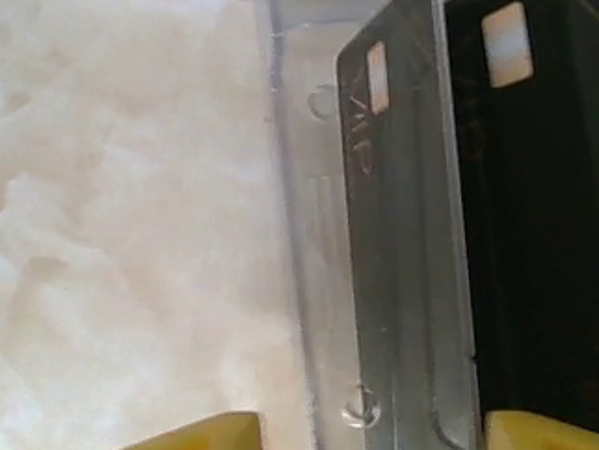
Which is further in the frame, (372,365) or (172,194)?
(172,194)

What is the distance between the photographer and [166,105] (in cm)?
15.5

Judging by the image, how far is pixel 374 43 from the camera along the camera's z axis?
11.4cm

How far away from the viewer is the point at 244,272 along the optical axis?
0.153 metres

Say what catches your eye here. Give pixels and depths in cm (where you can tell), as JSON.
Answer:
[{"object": "clear slotted rack", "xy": [307, 330]}, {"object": "end card", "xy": [410, 276], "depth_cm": 10.7}]

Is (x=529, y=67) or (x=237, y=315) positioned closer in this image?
(x=529, y=67)

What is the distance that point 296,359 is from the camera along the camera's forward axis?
151 millimetres

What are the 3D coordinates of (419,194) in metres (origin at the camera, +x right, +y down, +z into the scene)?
(0.017, -0.004, 0.105)

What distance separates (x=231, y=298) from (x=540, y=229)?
77 millimetres

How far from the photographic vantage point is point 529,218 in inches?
3.69

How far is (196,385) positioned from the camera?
15.3 centimetres

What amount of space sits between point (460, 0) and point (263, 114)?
0.188ft

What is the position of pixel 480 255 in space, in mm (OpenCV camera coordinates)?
(25, 4, 101)

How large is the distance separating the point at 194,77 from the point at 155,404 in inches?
2.65

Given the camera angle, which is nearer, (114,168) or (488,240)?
(488,240)

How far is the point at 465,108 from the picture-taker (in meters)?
0.107

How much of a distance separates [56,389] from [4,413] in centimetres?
1.1

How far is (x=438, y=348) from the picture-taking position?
0.330 ft
